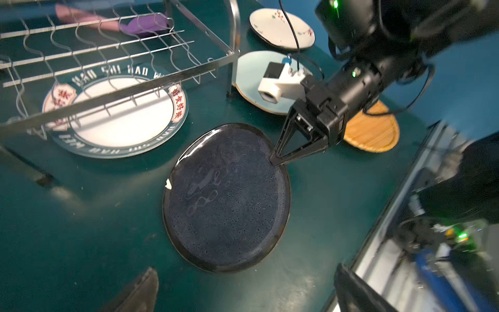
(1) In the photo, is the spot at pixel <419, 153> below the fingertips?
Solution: No.
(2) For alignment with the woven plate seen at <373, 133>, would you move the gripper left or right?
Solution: Right.
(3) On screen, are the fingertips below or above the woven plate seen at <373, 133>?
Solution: Below.
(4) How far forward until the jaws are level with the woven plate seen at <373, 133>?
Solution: About 0.300 meters.
